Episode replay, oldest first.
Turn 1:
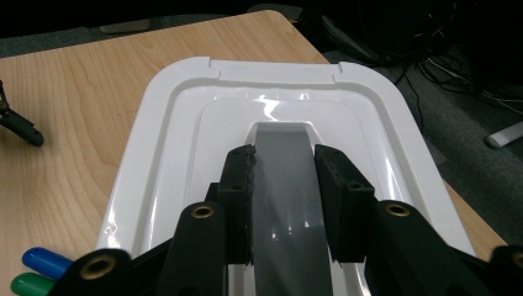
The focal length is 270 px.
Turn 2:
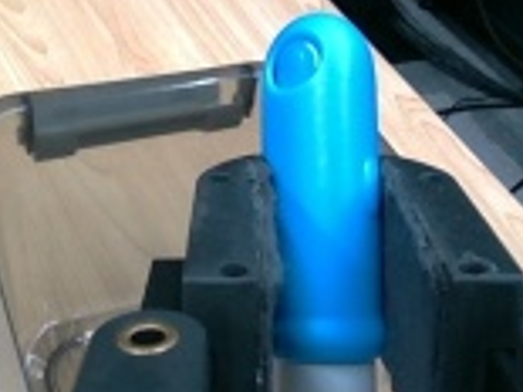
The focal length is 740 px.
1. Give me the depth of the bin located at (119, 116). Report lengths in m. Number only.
0.29
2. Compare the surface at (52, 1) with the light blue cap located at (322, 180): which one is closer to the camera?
light blue cap located at (322, 180)
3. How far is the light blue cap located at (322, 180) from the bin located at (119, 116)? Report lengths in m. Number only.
0.20
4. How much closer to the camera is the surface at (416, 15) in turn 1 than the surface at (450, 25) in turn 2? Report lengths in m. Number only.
0.43
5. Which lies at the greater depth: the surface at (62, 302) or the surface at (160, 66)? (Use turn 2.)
surface at (160, 66)
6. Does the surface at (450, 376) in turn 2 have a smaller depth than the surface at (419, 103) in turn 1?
Yes.
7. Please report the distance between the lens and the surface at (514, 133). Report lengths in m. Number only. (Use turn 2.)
1.62
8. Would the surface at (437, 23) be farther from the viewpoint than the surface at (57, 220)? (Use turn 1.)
Yes.
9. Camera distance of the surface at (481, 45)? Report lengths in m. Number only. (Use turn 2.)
1.68
